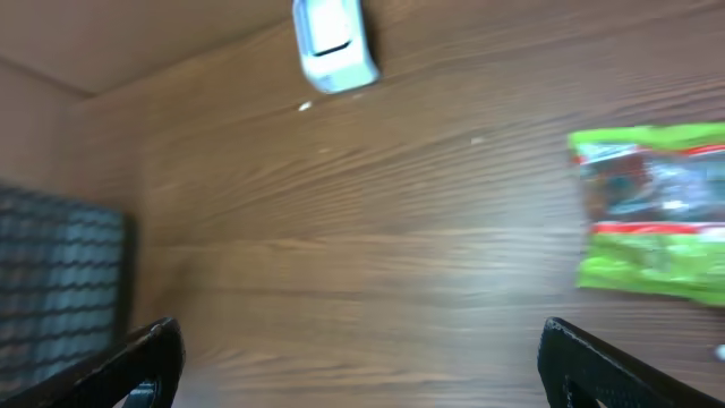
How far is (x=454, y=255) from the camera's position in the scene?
427 mm

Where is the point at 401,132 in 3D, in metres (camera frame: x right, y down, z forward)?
(0.056, -0.093, 0.486)

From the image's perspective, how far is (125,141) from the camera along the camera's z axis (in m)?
0.794

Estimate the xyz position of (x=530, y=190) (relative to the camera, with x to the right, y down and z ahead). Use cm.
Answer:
(18.8, -1.2, 40.1)

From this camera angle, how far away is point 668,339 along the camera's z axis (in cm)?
32.7

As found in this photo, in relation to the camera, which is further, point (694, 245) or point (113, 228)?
point (113, 228)

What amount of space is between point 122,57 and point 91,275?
0.450m

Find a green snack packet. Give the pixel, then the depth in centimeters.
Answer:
(651, 215), 31.2 centimeters

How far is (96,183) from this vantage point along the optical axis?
0.820 meters

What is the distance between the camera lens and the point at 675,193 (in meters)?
0.304

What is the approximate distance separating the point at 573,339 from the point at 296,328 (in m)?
0.475

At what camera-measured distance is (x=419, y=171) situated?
465 millimetres

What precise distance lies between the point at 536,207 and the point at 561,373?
0.345 metres

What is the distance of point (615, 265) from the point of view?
33.6 cm

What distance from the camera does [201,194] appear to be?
65.0 centimetres

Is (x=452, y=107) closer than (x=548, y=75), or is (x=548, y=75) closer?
(x=548, y=75)

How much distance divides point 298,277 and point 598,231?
0.368 meters

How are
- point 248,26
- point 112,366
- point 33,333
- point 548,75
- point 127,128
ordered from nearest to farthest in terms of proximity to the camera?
point 112,366 < point 548,75 < point 33,333 < point 248,26 < point 127,128
